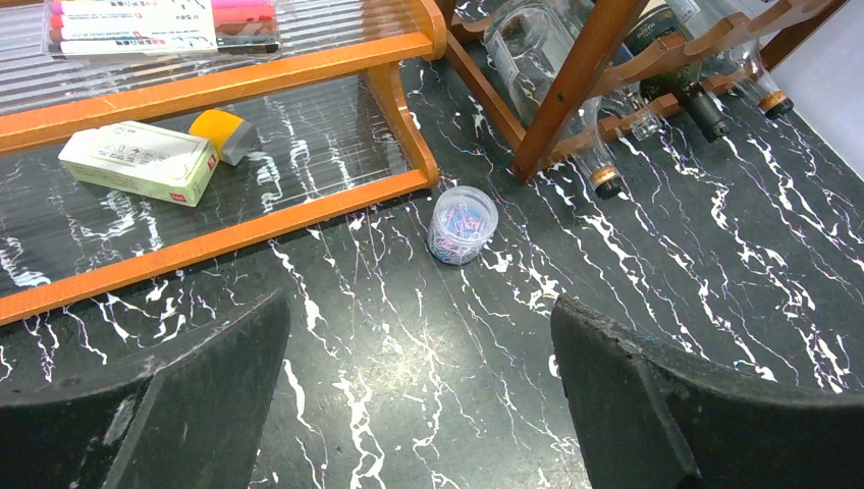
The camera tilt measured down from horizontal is 63 deg.
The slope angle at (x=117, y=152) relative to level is 4 deg.
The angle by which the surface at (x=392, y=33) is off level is 12 deg.
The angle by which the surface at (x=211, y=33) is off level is 6 deg.
